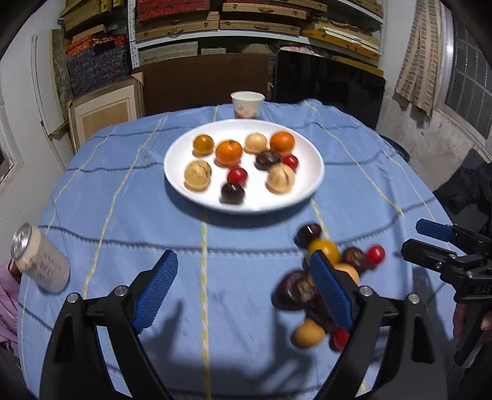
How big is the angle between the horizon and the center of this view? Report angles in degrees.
47

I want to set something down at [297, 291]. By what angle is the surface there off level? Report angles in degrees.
7

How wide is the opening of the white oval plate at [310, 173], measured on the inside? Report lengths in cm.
24

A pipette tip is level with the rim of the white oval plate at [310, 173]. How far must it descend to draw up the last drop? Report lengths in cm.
3

